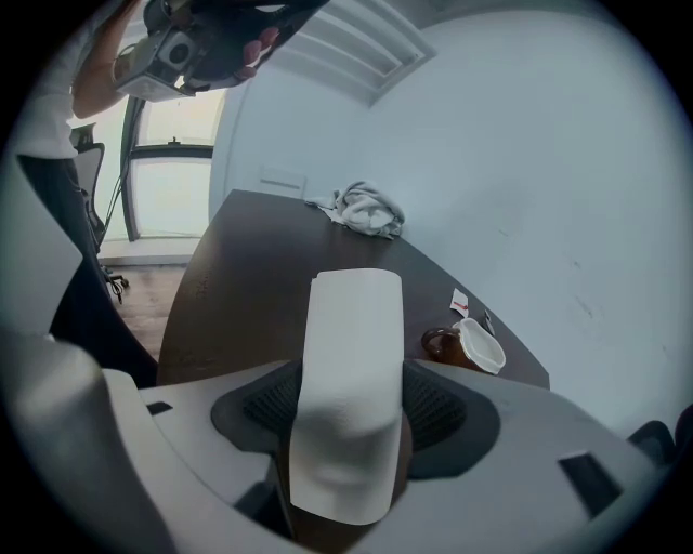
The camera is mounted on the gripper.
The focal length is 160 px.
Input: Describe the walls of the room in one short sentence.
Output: The walls are plain and pale.
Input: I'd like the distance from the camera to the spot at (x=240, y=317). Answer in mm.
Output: Approximately 204 millimetres
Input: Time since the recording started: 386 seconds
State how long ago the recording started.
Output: The recording started 386 seconds ago.
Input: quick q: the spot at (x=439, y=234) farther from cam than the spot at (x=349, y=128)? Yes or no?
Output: No
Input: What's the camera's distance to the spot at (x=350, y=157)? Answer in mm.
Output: Approximately 1317 millimetres
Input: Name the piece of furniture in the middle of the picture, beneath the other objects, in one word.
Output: Table
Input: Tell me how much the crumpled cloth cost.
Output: Can't tell from the photo.
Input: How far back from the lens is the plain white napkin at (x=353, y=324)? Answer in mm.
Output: Approximately 87 millimetres
